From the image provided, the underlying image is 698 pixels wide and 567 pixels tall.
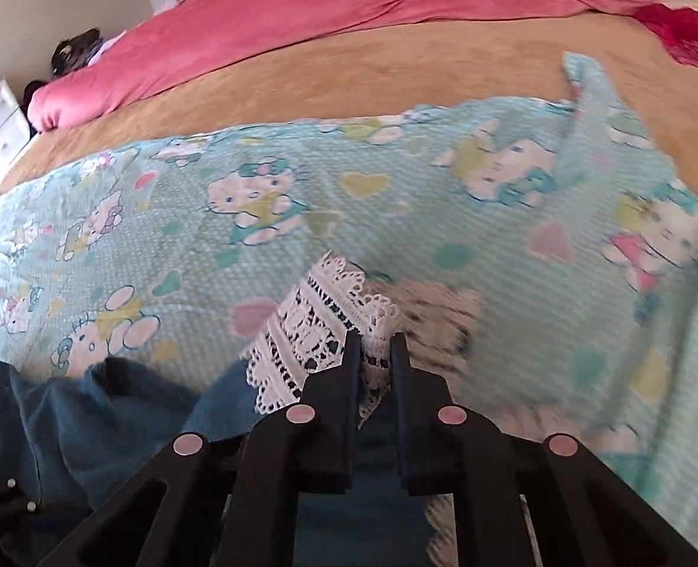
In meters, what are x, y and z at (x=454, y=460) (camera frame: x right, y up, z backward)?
(0.022, -0.039, -0.070)

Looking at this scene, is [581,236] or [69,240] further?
[69,240]

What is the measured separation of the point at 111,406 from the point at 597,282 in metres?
0.337

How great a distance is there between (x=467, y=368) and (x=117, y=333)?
0.272m

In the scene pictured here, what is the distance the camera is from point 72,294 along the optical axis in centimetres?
31.7

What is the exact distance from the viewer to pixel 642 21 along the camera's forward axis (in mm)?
443

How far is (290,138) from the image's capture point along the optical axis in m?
0.357

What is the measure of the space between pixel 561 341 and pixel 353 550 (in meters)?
0.155

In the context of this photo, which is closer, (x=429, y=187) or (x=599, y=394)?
(x=599, y=394)

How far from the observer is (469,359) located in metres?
0.189

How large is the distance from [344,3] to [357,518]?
2.403ft

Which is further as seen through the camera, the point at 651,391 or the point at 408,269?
the point at 408,269

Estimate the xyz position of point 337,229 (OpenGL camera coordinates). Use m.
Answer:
(-0.009, 0.040, -0.270)

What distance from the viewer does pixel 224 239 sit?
29.6 cm

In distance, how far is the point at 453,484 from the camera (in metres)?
0.068

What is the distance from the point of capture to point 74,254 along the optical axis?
360 millimetres

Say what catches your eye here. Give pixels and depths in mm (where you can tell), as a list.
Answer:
- pants (83,415)
- tan cover (379,67): 435 mm

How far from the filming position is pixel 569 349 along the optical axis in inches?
6.83
